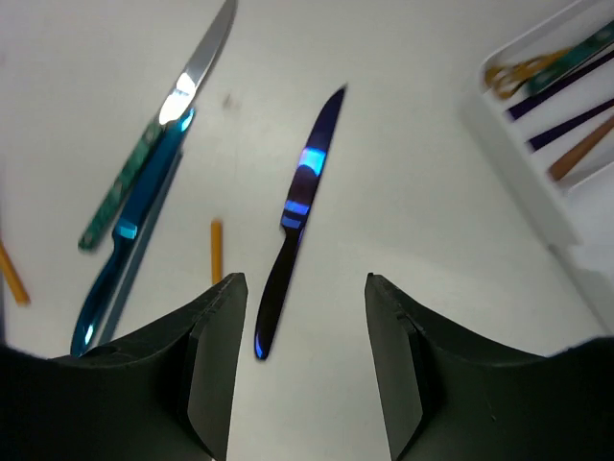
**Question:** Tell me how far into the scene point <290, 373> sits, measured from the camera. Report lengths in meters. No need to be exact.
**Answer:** 0.28 meters.

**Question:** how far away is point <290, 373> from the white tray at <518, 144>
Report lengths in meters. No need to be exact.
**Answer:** 0.22 meters.

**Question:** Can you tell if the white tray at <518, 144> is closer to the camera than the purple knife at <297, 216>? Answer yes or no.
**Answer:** Yes.

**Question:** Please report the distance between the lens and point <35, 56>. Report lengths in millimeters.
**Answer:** 299 millimeters.

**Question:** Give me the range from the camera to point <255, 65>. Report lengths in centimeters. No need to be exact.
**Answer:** 29 centimeters.

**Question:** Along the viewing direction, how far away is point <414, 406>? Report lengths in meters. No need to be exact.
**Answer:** 0.08 meters.

